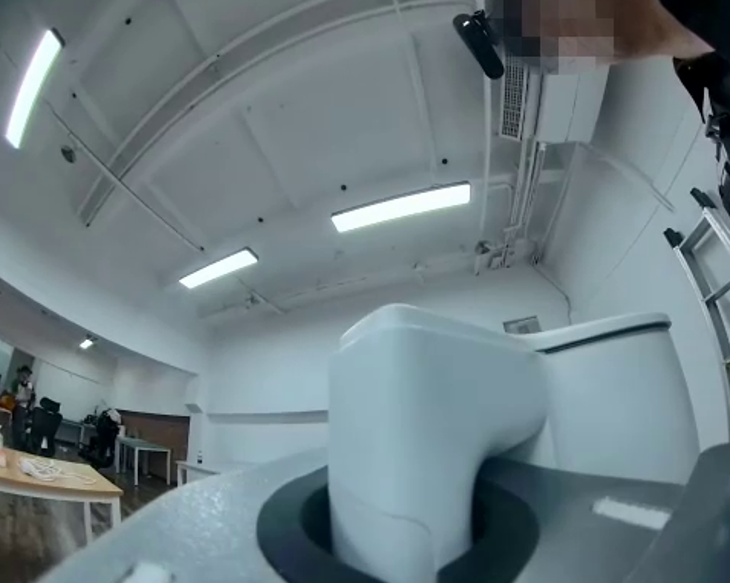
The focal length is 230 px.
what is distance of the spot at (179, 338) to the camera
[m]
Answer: 3.0 m.
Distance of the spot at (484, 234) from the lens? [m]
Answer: 2.5 m.
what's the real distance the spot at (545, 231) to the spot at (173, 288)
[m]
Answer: 5.1 m.
